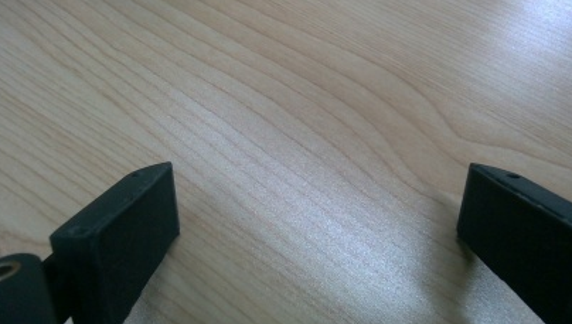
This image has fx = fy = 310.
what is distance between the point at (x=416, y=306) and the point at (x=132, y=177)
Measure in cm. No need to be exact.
My estimate is 9 cm.
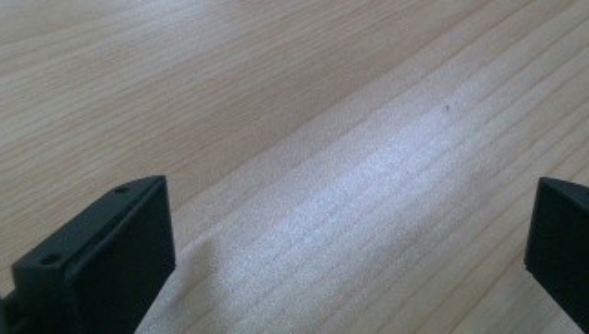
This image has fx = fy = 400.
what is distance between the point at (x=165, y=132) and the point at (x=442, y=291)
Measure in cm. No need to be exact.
My estimate is 10 cm.
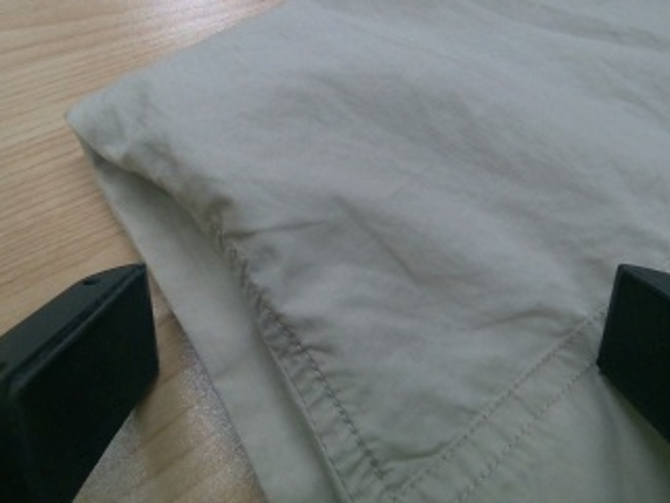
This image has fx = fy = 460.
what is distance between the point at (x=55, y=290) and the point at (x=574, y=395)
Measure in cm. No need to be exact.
My estimate is 11 cm.
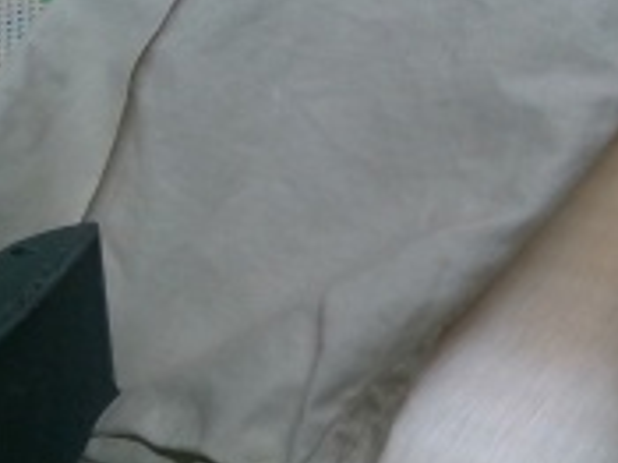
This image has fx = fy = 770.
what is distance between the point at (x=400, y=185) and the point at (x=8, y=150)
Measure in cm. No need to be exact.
My estimate is 5 cm.
